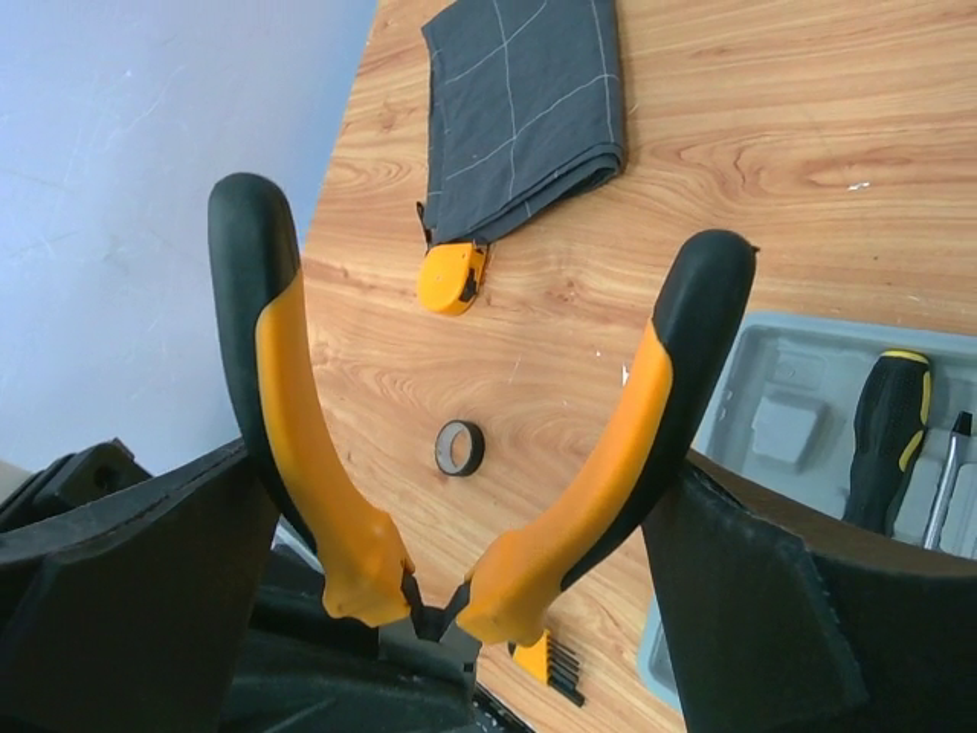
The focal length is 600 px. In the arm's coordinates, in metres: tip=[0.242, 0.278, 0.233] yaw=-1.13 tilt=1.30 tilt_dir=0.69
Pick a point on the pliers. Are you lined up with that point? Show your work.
Pliers: pixel (298, 399)
Going straight down, the gripper lands at: (458, 440)
Gap right in the picture ≈ 0.010 m, ignoring height (the point only appears left of the landing spot because of the viewpoint)
Gap up in the picture ≈ -0.002 m
Picture right, in the arm's axes = (cos(yaw), sin(yaw)) = (cos(-1.13), sin(-1.13)) = (0.427, -0.904)
Picture up, in the arm's axes = (-sin(yaw), cos(yaw)) = (0.904, 0.427)
Move = gap right × picture right + gap up × picture up = 0.010 × (0.427, -0.904) + (-0.002) × (0.904, 0.427) = (0.002, -0.010) m
Target = tip + move = (0.242, 0.278) + (0.002, -0.010) = (0.244, 0.268) m
Distance to move = √(0.002² + (-0.010)²) = 0.010 m
Lined up (within 0.02 m)? 0.010 < 0.02, so yes
